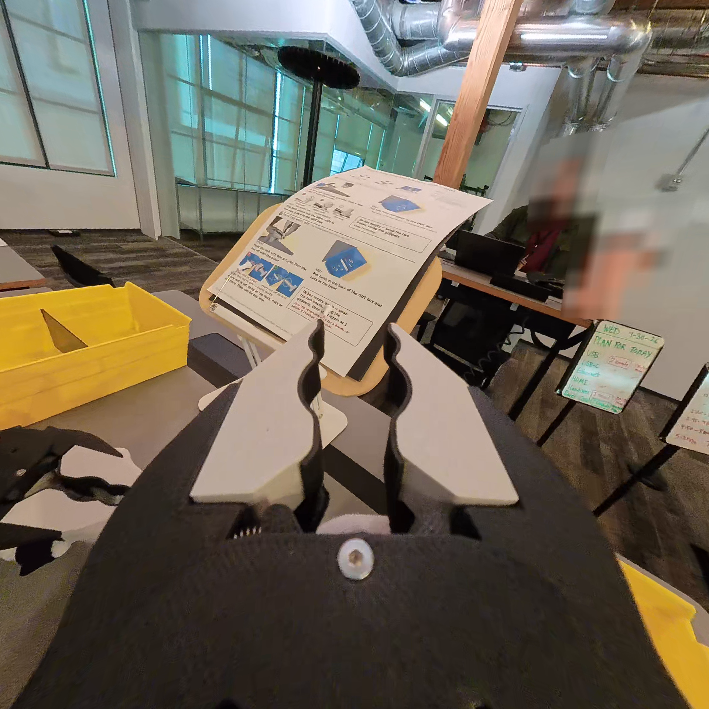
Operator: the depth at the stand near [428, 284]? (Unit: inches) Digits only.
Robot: 15.3
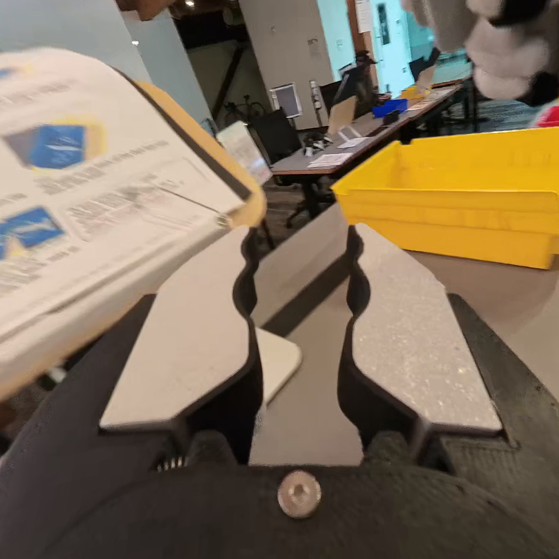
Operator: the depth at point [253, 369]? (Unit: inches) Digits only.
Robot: 3.0
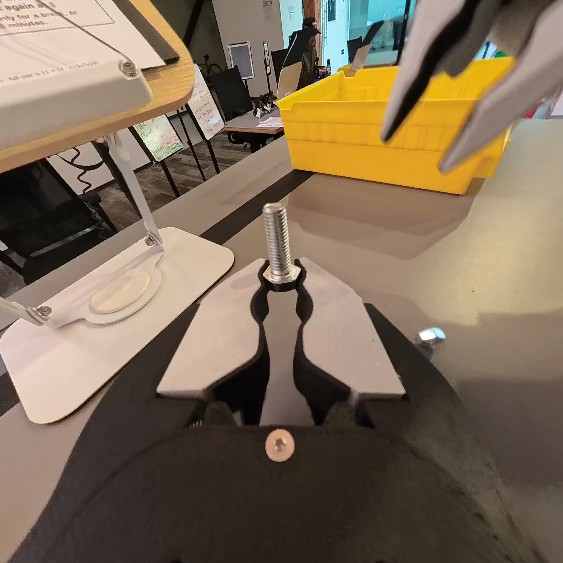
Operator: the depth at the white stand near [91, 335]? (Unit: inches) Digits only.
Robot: 9.2
